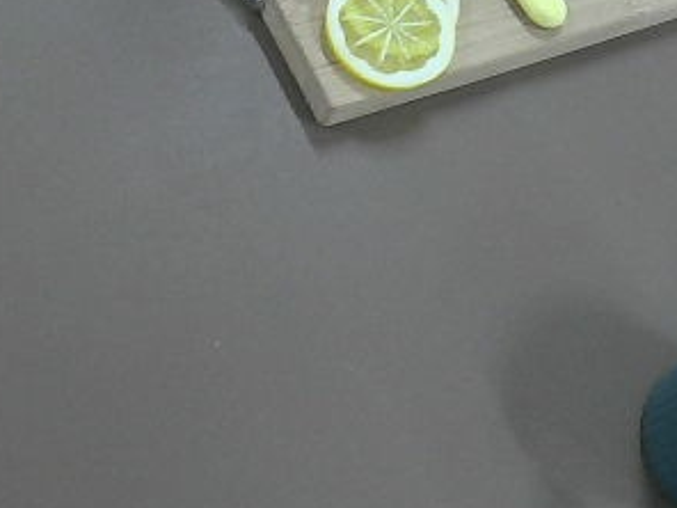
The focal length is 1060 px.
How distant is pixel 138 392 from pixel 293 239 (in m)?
0.09

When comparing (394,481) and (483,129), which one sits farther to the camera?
(483,129)

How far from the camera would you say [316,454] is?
0.40 m

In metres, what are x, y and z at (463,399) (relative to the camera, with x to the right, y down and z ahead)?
(0.050, 0.059, 0.425)

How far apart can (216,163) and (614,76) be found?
0.698ft

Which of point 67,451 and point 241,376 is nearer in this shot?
point 67,451

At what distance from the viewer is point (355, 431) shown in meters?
0.41

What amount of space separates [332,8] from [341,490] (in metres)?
0.20

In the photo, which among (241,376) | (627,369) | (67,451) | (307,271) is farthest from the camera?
(627,369)

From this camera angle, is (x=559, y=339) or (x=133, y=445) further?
(x=559, y=339)

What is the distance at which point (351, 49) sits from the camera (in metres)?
0.45

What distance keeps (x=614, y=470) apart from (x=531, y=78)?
18.8cm

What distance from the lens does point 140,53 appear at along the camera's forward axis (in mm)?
444

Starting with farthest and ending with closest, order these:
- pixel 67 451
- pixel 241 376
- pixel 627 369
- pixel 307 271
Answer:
1. pixel 627 369
2. pixel 307 271
3. pixel 241 376
4. pixel 67 451

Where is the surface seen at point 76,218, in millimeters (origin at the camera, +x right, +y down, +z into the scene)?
(-99, -13, 406)

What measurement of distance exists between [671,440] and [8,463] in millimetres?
254

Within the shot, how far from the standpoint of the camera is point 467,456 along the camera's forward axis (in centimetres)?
41.6

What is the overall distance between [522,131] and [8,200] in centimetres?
23.0

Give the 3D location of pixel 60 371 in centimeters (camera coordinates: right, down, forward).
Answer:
(-9.9, 4.2, 38.0)

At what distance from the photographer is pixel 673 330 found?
18.59 inches

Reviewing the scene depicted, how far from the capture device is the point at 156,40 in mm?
449

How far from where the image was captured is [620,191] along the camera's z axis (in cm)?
49.6

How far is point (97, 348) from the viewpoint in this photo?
38.8 centimetres
